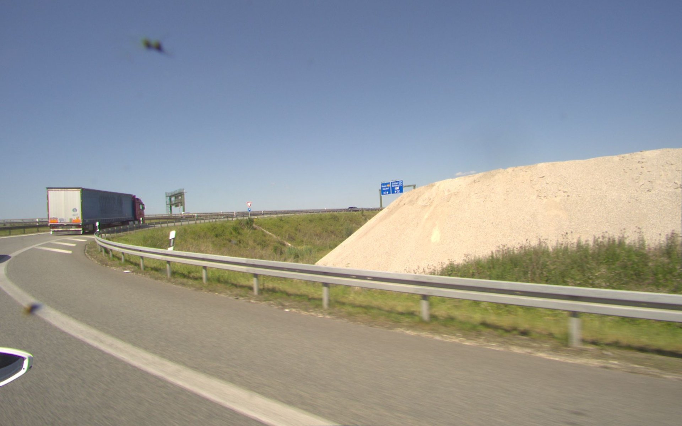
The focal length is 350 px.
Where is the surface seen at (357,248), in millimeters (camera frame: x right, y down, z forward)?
(1636, 2868, 35453)

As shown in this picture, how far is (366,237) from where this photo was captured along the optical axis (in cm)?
3676

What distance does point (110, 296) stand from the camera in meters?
7.49

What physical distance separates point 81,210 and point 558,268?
1370 inches

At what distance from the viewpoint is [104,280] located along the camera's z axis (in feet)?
30.8

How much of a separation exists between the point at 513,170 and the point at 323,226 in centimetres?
4631

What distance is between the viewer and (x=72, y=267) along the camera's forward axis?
1202 centimetres

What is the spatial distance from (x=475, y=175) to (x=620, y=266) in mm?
24585

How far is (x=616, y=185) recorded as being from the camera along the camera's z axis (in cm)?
2679

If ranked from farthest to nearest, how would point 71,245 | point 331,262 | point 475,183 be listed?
1. point 331,262
2. point 475,183
3. point 71,245

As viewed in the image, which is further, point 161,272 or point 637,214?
point 637,214

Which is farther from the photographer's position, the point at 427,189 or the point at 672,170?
the point at 427,189

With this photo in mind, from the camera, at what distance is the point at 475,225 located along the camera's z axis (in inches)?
1159

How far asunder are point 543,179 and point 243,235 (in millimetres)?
41168

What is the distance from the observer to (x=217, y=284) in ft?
29.1

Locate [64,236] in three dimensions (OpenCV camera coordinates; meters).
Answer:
(-21.86, 1.33, 27.52)

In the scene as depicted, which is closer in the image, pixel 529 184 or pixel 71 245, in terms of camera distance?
pixel 71 245

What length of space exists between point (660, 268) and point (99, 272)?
17.8 metres

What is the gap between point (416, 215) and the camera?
34.6 meters

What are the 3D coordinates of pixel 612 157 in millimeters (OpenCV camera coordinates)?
(22930, -5022, 29506)

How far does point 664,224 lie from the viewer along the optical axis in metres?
22.1

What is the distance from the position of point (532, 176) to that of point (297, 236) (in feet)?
143

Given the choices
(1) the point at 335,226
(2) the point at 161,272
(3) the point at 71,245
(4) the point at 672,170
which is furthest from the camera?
(1) the point at 335,226
